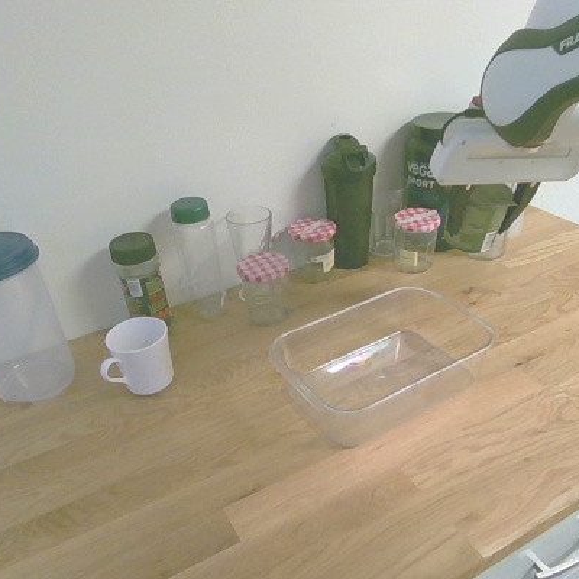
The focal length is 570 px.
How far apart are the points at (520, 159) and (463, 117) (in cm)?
10.2
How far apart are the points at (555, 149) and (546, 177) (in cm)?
3.9
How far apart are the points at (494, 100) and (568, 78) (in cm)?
7.4
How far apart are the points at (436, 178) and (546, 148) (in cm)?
13.8
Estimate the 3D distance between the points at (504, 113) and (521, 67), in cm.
3.9
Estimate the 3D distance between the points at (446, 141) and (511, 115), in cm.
16.6
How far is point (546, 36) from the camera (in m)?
0.467
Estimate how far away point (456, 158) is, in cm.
67.8
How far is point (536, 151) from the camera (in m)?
0.695
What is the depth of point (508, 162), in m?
0.698
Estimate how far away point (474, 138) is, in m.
0.659
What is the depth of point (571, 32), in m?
0.443
